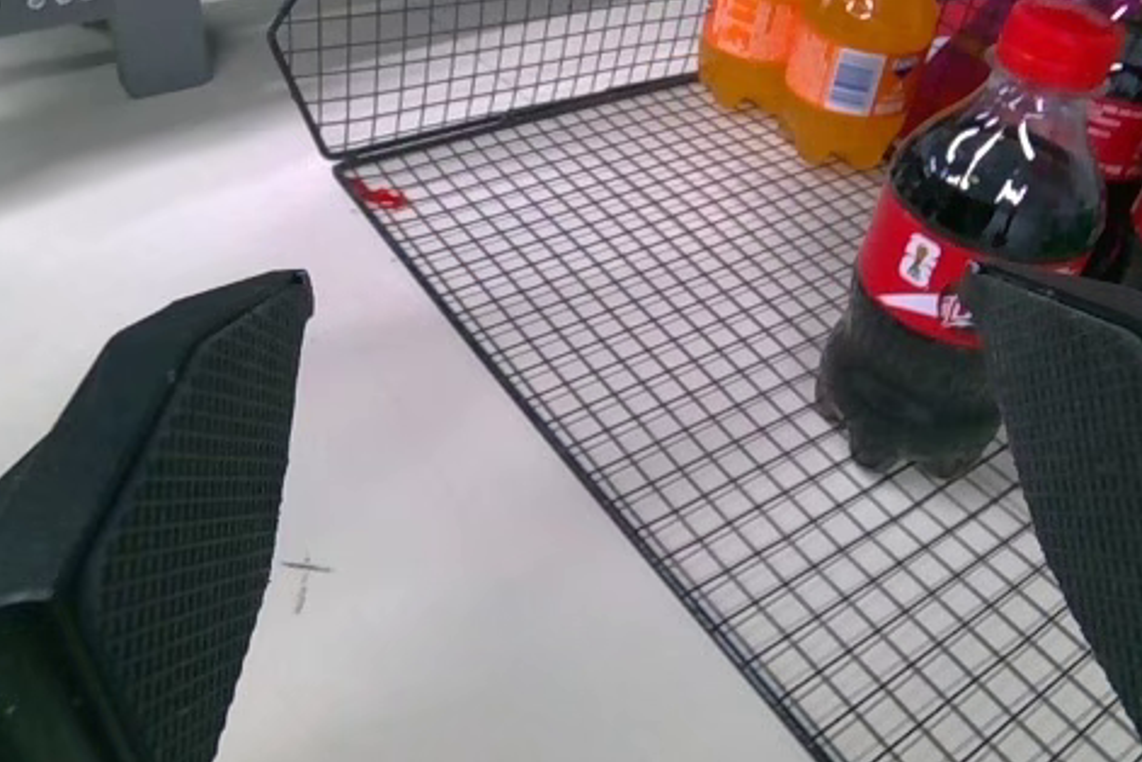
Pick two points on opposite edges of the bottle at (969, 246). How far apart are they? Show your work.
Actual span ≈ 15.3 cm
Edges: (858, 460), (1092, 13)
Span in the image = √((1092 - 858)² + (460 - 13)²) = 505 px
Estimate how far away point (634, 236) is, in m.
0.412
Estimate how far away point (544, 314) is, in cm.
36.6
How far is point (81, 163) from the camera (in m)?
0.421
